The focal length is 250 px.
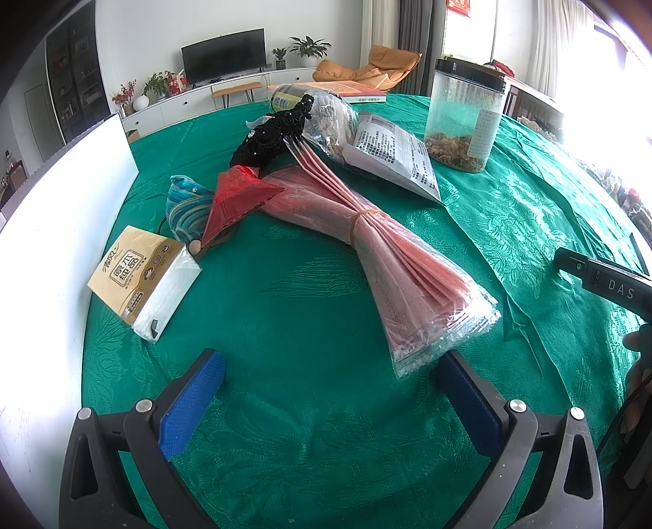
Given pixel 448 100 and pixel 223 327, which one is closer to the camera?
pixel 223 327

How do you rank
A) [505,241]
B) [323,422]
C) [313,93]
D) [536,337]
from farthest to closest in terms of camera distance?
1. [313,93]
2. [505,241]
3. [536,337]
4. [323,422]

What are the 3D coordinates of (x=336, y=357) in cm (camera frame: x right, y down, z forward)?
(0.3, 3.8, 11.8)

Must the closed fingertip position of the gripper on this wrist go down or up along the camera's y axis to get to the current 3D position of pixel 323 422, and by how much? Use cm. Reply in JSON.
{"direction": "down", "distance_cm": 2.9}

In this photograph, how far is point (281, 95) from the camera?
0.981 feet

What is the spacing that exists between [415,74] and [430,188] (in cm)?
283.1

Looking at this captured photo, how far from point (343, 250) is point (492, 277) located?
106mm

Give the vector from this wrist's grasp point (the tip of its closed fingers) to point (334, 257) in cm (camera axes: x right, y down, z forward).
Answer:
(0.3, -4.9, 2.6)

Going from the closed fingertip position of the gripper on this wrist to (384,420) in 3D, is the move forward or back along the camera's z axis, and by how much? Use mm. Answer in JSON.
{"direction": "back", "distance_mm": 31}

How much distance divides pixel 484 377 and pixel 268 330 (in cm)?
11.9

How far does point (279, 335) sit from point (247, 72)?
10.203 ft

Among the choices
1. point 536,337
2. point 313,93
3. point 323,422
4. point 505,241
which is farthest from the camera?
point 313,93

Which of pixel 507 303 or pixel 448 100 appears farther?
pixel 448 100

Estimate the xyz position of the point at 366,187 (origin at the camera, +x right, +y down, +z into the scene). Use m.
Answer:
(0.031, -0.079, 0.203)

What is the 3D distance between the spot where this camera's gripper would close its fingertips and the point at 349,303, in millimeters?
25

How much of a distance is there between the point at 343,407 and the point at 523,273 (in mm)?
162

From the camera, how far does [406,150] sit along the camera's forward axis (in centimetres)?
20.2

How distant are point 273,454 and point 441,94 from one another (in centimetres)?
32.8

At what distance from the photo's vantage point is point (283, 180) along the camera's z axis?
6.55 inches

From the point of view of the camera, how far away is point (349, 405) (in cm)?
10.4

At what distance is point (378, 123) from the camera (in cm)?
21.8

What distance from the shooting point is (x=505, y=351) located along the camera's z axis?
0.116 m

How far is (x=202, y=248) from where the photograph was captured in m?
0.154

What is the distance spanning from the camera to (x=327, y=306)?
0.444 ft

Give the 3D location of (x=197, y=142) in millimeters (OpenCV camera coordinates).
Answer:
(-203, -210, 303)

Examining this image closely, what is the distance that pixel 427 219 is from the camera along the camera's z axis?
0.590 feet

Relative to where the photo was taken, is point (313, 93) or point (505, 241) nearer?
point (505, 241)
